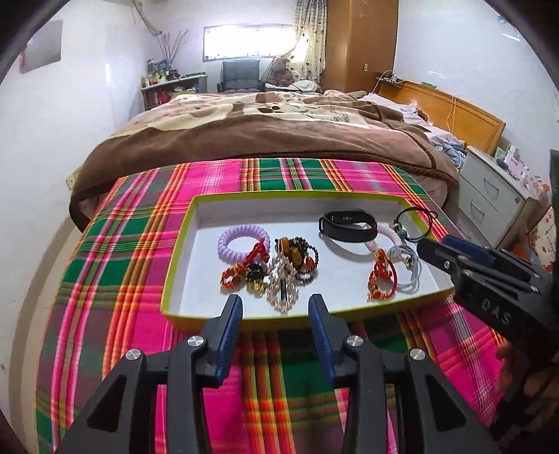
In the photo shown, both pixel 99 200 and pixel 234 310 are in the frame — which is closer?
pixel 234 310

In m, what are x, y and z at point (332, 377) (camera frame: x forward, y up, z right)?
(0.064, -0.047, 0.019)

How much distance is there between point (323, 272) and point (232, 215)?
0.127m

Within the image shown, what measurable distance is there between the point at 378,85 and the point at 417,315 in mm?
2400

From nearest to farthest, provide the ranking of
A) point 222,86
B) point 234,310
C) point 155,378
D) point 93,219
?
point 155,378
point 234,310
point 93,219
point 222,86

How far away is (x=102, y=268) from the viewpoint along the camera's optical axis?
0.629ft

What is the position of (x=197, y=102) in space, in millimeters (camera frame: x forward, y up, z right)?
(1023, 854, -476)

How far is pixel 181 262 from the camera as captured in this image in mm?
188

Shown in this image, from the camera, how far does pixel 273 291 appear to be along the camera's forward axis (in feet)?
0.604

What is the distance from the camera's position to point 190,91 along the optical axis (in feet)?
6.000

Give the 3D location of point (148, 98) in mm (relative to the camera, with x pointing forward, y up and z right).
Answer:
(1780, 1740, -1541)

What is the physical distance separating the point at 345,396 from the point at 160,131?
88.5cm

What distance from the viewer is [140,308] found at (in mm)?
167

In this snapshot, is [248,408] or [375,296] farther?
[375,296]

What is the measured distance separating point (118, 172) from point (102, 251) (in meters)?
0.517

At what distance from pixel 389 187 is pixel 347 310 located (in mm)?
291

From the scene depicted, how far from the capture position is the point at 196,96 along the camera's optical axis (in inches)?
49.72

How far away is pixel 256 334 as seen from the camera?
0.162 meters

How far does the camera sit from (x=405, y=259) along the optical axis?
221 millimetres

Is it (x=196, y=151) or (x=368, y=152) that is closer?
(x=196, y=151)

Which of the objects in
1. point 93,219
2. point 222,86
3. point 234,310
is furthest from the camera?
point 222,86

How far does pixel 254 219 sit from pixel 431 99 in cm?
186.5

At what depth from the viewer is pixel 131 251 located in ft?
0.702
